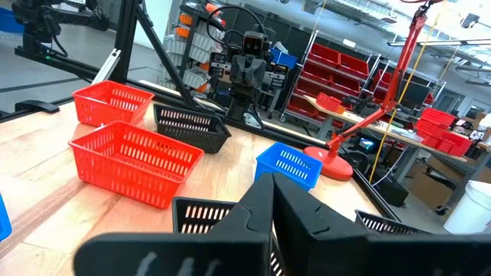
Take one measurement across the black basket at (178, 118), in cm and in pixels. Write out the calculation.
Actual span ≈ 14.3 cm
Edge pixels: (156, 122), (227, 137)
Apparent span = sqrt((227 - 156)^2 + (137 - 122)^2) = 73 px
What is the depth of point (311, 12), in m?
4.216
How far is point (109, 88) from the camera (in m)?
0.569
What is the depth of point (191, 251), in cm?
3.5
